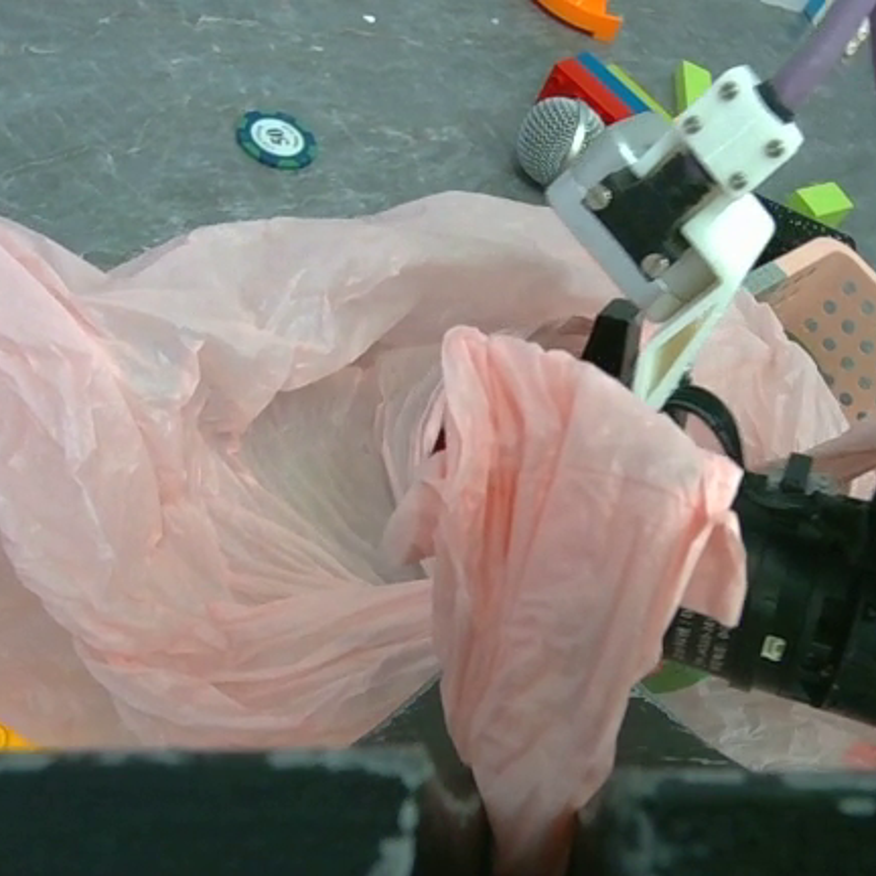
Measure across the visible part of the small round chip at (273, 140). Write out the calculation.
Physical span: about 3.9 cm
Edges: (238, 140), (315, 140)
Span in pixels = 315 - 238 = 77 px
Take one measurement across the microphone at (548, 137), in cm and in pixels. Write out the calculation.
Physical span: about 4.9 cm
Edges: (520, 166), (583, 103)
Span in pixels = sqrt((583 - 520)^2 + (166 - 103)^2) = 89 px
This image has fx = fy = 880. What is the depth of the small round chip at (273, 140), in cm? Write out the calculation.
Distance = focal length * physical span / span in pixels = 880 * 3.9 / 77 = 44.6 cm
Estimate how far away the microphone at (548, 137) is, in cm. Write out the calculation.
Distance = focal length * physical span / span in pixels = 880 * 4.9 / 89 = 48.4 cm
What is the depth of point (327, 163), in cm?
45.5
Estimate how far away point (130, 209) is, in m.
0.388
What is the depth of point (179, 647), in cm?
17.1
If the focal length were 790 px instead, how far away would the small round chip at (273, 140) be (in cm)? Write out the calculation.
Distance = focal length * physical span / span in pixels = 790 * 3.9 / 77 = 40.0 cm
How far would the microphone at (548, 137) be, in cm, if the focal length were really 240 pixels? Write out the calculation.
Distance = focal length * physical span / span in pixels = 240 * 4.9 / 89 = 13.2 cm
